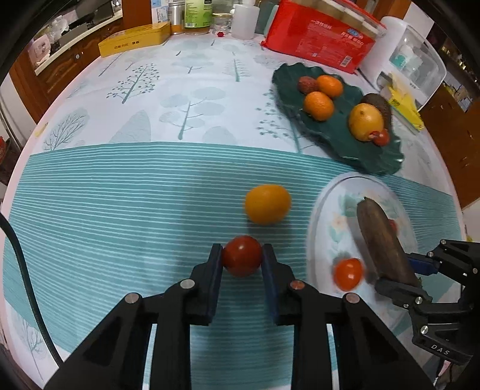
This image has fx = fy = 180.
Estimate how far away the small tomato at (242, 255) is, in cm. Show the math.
Real span ~ 2.7 cm
Endpoints: (242, 235), (242, 277)
Span in pixels = 277 - 235 = 42 px
Depth = focal length * real span / span in pixels = 180 * 2.7 / 42 = 11.6 cm
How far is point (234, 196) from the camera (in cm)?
15.7
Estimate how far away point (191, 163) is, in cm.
16.4
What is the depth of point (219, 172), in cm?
16.4
